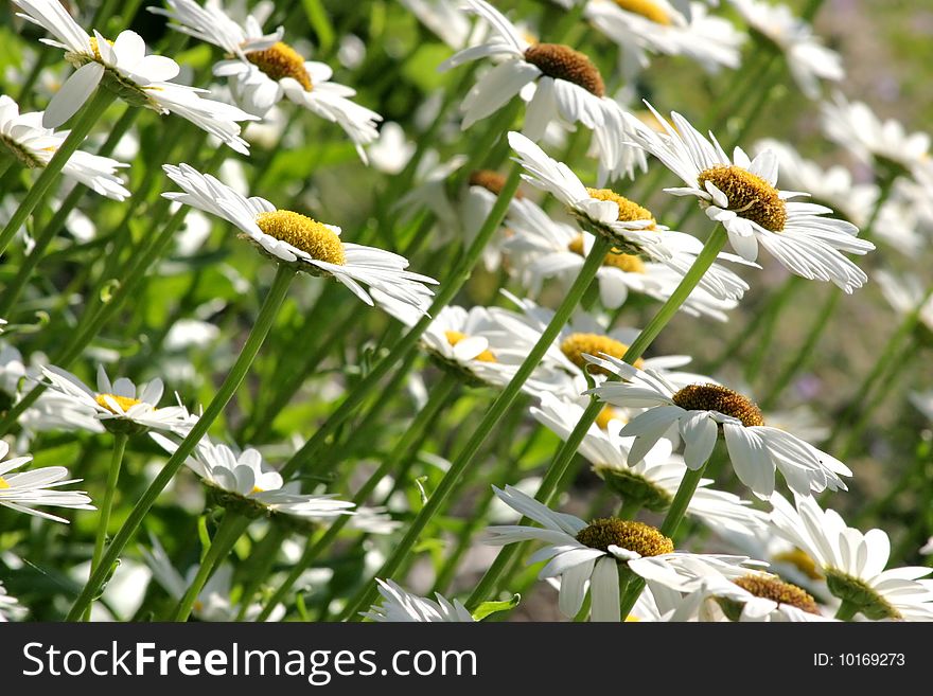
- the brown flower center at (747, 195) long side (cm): 2.5
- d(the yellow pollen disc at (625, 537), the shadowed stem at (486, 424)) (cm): 5.4
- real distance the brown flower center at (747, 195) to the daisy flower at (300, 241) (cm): 11.6
